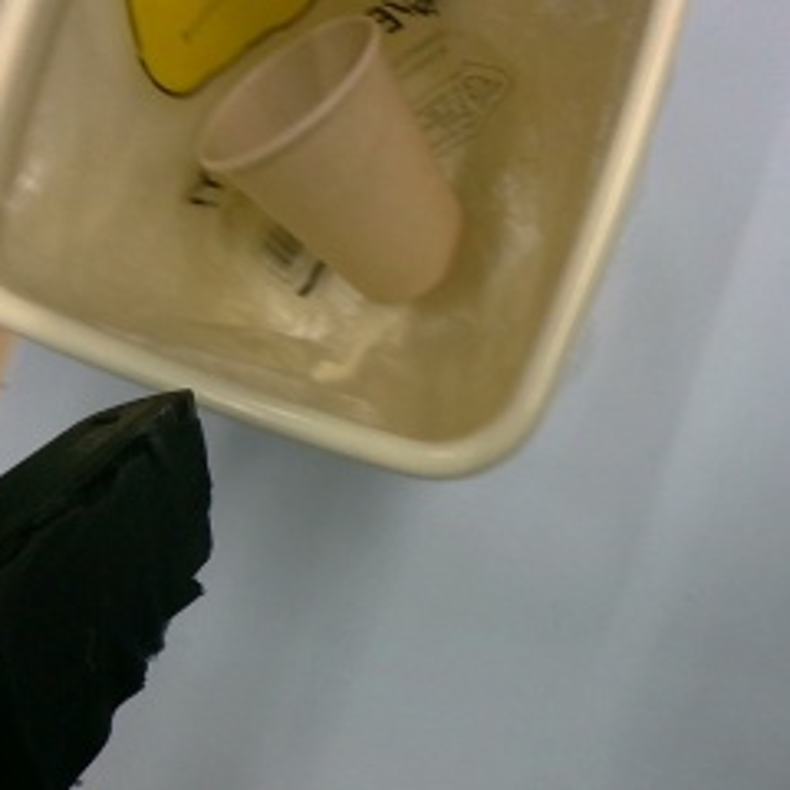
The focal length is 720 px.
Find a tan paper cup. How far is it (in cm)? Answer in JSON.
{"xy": [337, 156], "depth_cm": 22.5}
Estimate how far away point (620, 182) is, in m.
0.17
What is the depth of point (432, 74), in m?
0.28
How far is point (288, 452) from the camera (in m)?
0.32
